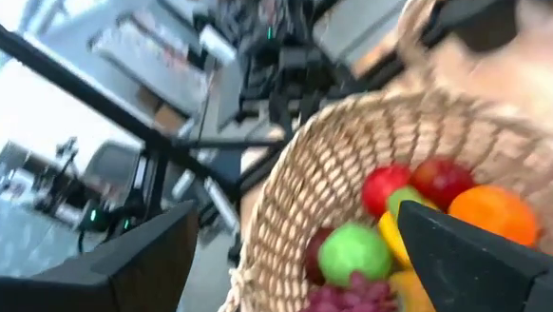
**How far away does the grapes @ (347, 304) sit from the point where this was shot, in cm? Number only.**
29.5

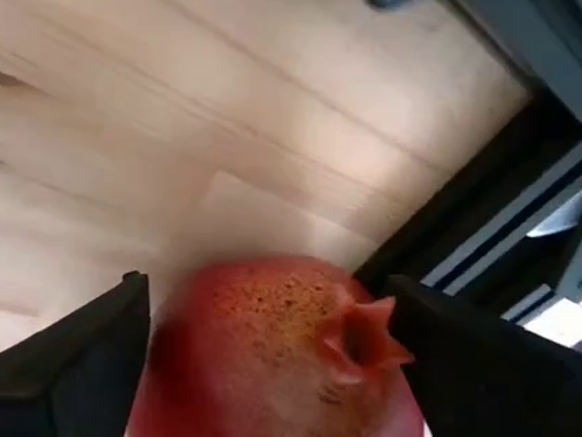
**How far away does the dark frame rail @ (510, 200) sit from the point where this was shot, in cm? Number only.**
14.2

